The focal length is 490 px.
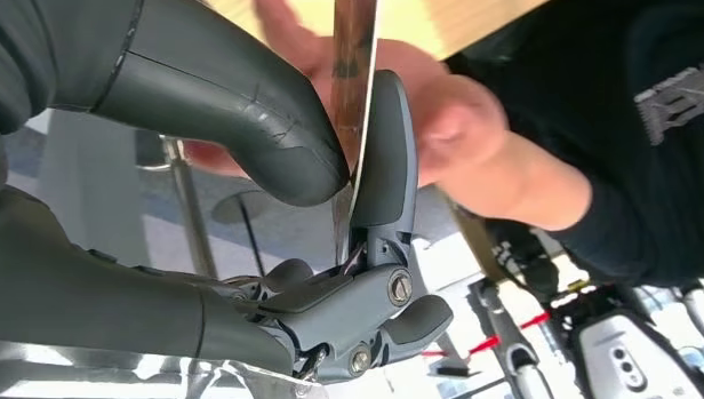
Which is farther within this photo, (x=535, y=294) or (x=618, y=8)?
(x=535, y=294)

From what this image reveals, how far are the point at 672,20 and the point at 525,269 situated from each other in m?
1.206

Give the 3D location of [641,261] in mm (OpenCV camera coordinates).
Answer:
(401, 85, 681)

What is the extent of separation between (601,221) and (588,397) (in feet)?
3.970

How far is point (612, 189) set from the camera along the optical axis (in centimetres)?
66.5

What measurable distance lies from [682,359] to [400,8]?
1.566 metres

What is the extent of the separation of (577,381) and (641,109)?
1.270m

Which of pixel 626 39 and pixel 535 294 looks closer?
pixel 626 39

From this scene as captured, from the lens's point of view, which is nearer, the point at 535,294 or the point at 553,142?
the point at 553,142

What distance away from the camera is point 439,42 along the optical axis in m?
0.572

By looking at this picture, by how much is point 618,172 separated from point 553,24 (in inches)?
11.06

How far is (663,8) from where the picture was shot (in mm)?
704

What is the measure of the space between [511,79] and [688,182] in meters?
0.313

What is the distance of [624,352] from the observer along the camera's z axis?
1.534m

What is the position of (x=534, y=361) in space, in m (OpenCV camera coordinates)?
(0.629, 0.560, 1.708)

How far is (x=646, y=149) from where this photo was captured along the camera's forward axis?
66.3 centimetres

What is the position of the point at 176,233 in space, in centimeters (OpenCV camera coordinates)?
(-83.5, 16.3, 233.9)

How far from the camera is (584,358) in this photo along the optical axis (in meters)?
1.609

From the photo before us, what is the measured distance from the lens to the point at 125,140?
1.393 meters

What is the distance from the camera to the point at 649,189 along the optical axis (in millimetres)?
657

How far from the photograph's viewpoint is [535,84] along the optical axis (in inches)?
31.29
